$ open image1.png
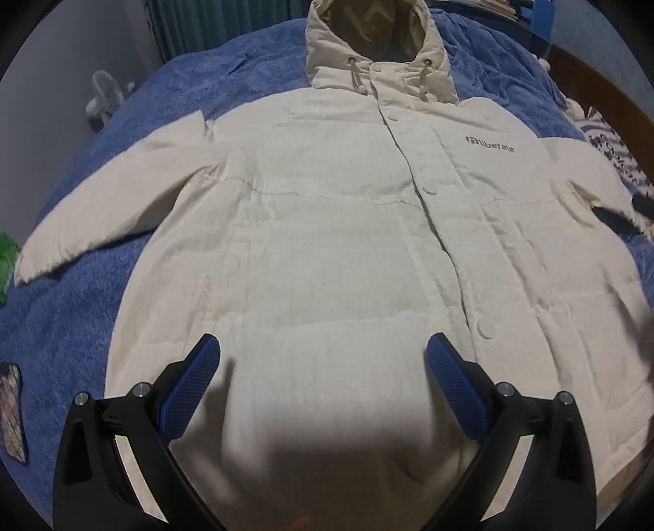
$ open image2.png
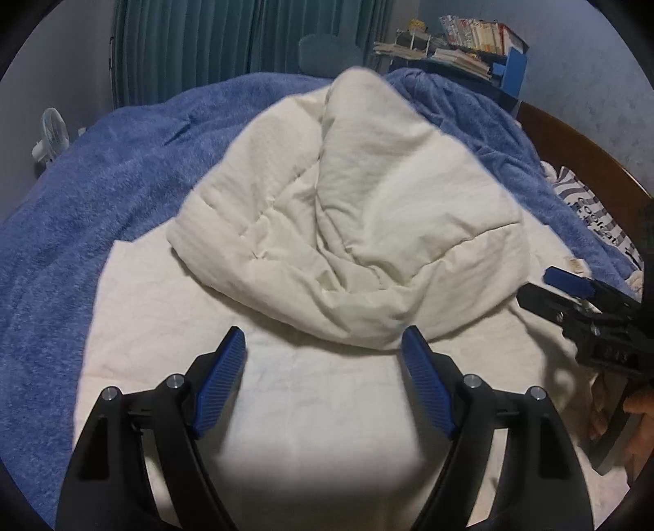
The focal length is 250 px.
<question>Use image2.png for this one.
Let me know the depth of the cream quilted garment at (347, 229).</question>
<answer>12.4 cm</answer>
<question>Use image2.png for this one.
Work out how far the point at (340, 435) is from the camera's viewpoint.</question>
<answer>9.1 cm</answer>
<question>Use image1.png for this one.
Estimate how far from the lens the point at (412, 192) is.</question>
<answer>22.3 cm</answer>
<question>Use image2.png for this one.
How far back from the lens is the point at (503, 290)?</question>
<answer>12.5 cm</answer>
